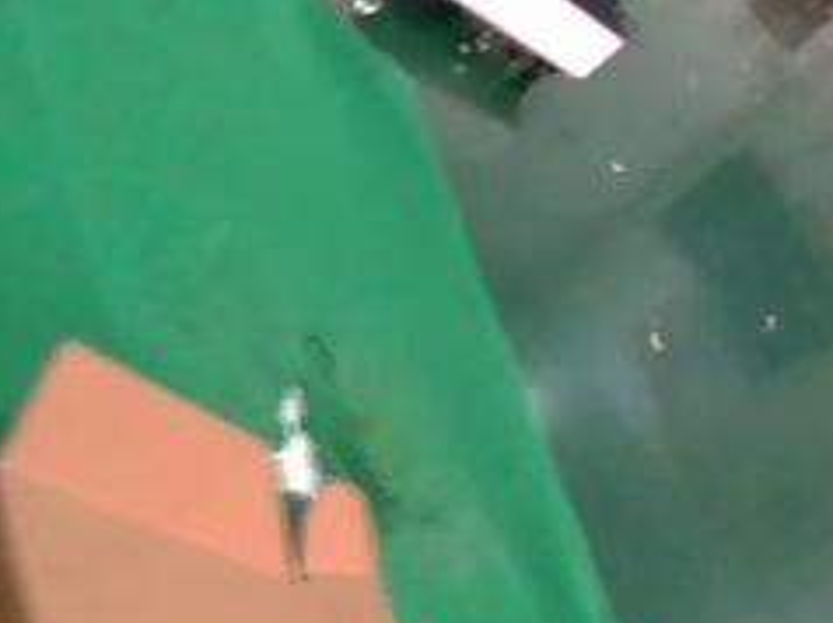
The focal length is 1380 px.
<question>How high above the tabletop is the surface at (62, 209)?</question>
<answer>0.0 cm.</answer>
